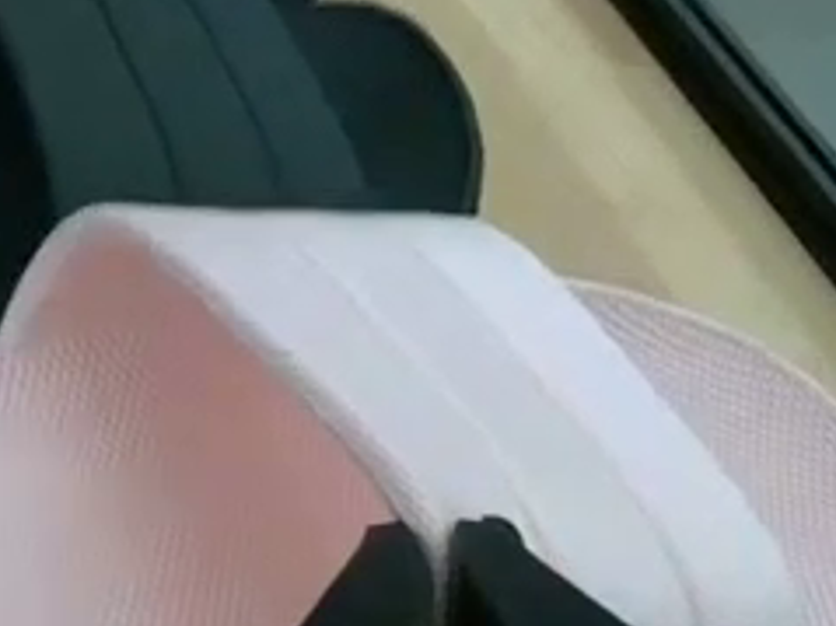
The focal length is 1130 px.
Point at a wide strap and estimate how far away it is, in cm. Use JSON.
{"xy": [400, 313], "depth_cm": 14.8}
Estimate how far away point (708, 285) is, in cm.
35.8
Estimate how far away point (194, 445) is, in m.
0.160
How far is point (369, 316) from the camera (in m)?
0.145
